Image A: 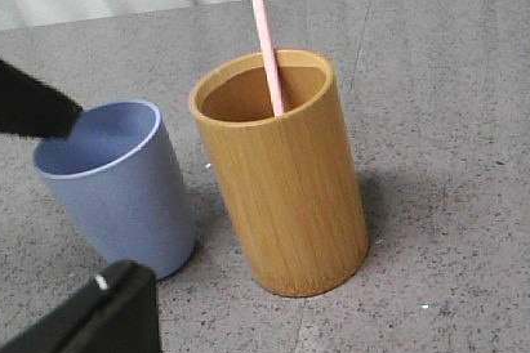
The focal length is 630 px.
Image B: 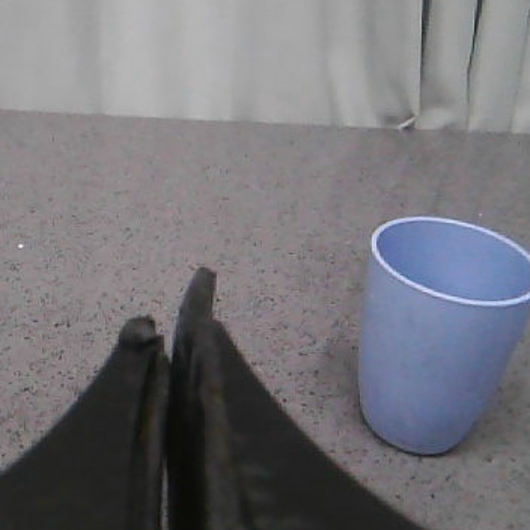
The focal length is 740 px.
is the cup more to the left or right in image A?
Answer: left
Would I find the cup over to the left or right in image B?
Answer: right
